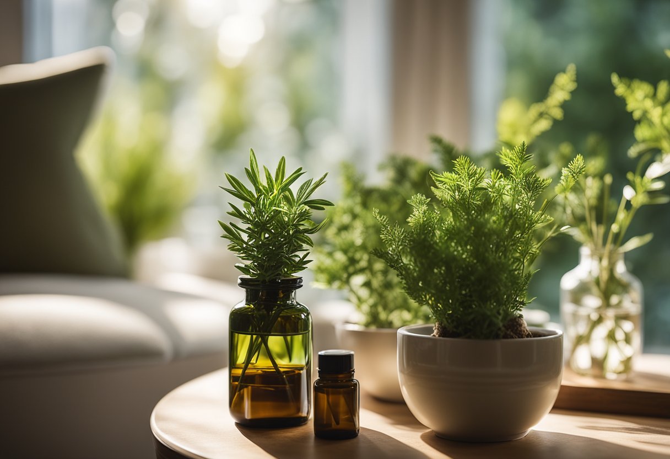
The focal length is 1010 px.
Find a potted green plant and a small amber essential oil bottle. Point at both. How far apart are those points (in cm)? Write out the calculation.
Potted green plant: pixel (477, 300), depth: about 73.9 cm
Small amber essential oil bottle: pixel (336, 396), depth: about 77.0 cm
Difference in the image plane: about 12.8 cm
Depth difference = 77.0 - 73.9 = 3.1 cm
Straight-line distance = sqrt(difference in the image plane^2 + depth difference^2) = sqrt(12.8^2 + 3.1^2) = 13.2 cm
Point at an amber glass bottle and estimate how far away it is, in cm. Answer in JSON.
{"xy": [270, 355], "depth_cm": 79.1}
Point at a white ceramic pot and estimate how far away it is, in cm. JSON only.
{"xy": [480, 382], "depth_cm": 73.3}
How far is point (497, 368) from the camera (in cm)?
73.1
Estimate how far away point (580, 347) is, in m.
0.982
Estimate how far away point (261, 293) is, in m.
0.800
